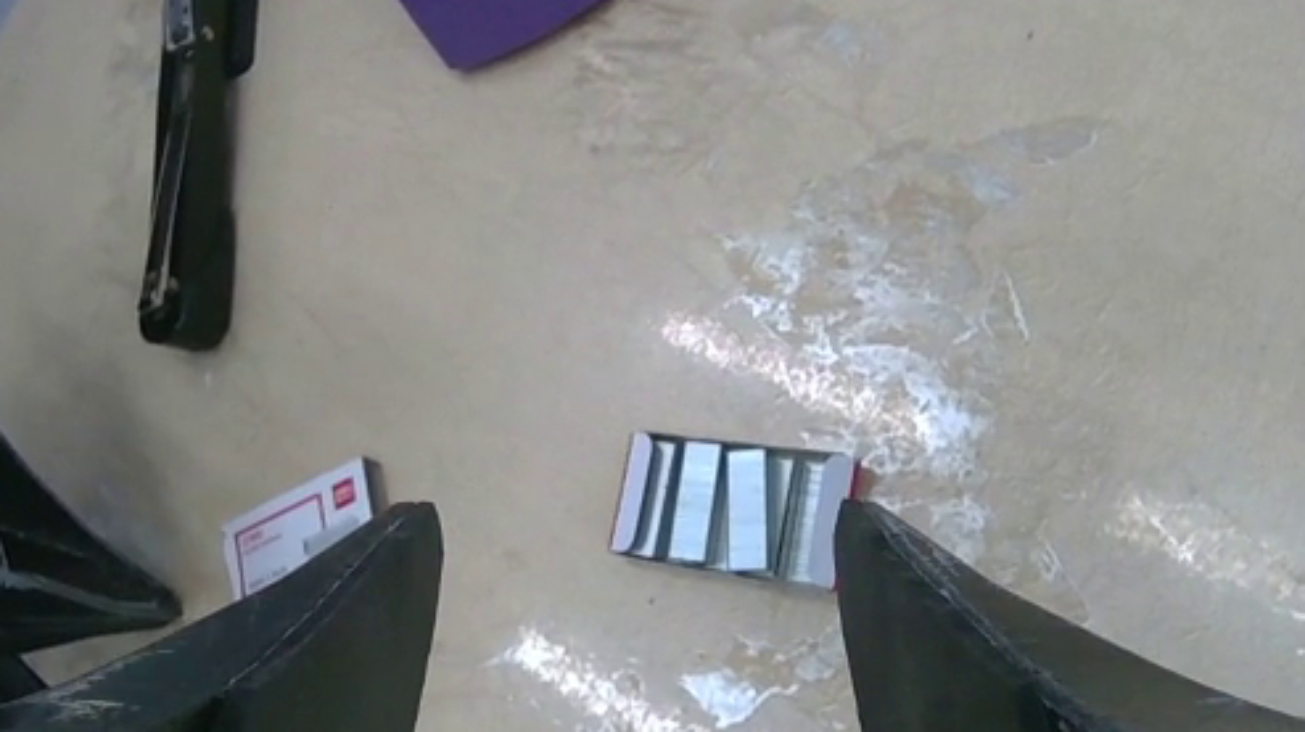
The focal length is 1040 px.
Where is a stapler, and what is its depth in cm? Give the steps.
Location: (207, 11)
Edges: (162, 68), (238, 74)
Apparent size = √((238 − 162)² + (74 − 68)²) = 76 px
Actual size ≈ 3.3 cm
Depth = focal length × actual size ÷ apparent size = 1040 × 3.3 ÷ 76 = 45.2 cm
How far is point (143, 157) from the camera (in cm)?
48.9
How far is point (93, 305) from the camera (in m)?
0.477
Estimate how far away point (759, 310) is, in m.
0.330
